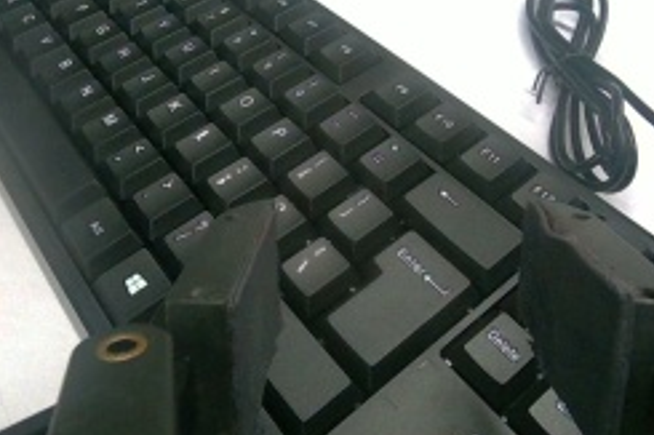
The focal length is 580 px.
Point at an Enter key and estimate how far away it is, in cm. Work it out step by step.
Pixel: (412, 281)
Edge pixels: (342, 351), (446, 262)
Apparent span = √((446 - 342)² + (351 - 262)²) = 137 px
Actual span ≈ 3.4 cm
Distance from the camera = focal length × actual span / apparent span = 580 × 3.4 / 137 = 14.4 cm
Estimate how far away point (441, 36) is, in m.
0.238
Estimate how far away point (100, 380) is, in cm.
6.3
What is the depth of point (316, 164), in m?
0.168
